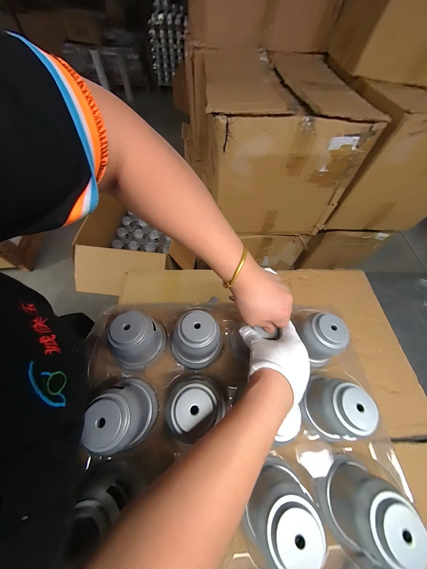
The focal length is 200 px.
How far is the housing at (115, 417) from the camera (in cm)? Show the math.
Edges: (119, 381), (119, 452)
Physical size ≈ 9.6 cm
Size in the image = 452 - 381 = 71 px
Distance = focal length * physical size / size in the image = 200 * 9.6 / 71 = 27.0 cm
